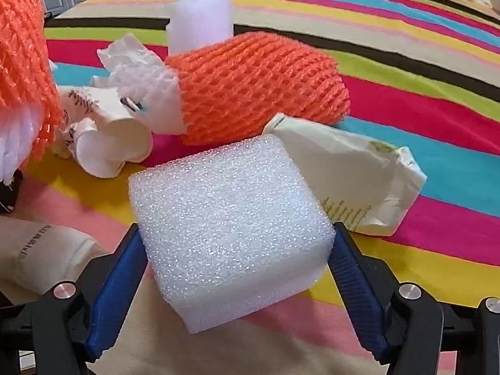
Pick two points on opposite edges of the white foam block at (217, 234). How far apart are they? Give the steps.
Actual size: about 6.5 cm
Opposite edges: (148, 259), (316, 199)
Size in the image = sqrt((316 - 148)^2 + (259 - 199)^2) = 178 px
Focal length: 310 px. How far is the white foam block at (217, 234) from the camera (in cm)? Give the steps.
Distance from the camera = focal length * actual size / size in the image = 310 * 6.5 / 178 = 11.3 cm
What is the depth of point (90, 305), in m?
0.068
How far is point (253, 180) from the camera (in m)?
0.123
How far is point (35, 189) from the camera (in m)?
0.194
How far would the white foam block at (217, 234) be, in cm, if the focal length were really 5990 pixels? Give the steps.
Distance from the camera = focal length * actual size / size in the image = 5990 * 6.5 / 178 = 218.7 cm
